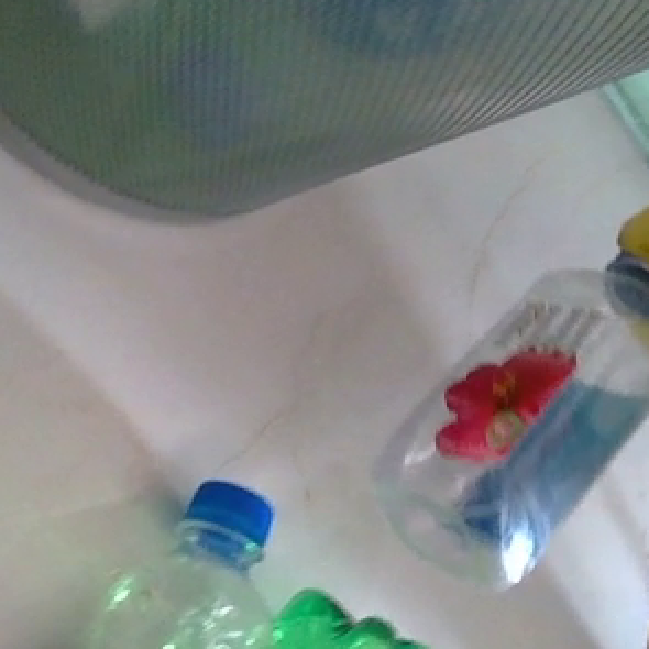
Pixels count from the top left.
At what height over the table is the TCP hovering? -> 0.208 m
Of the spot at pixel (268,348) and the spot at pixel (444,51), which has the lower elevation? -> the spot at pixel (268,348)
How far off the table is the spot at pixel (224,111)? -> 0.096 m
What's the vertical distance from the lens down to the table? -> 0.283 m
